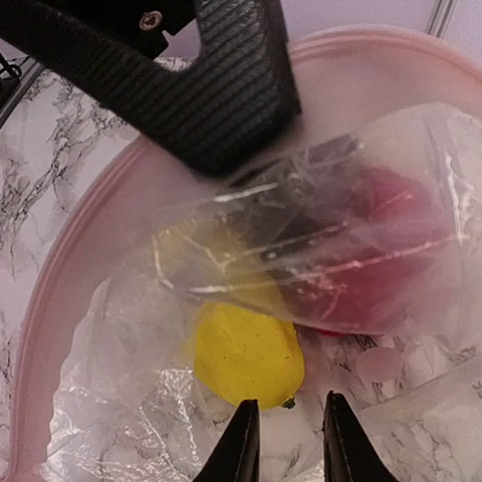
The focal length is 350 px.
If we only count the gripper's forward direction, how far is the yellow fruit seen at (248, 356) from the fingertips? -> For the fingertips to be even with the yellow fruit seen at (248, 356), the arm must advance 1.5 in.
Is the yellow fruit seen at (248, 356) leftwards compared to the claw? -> yes
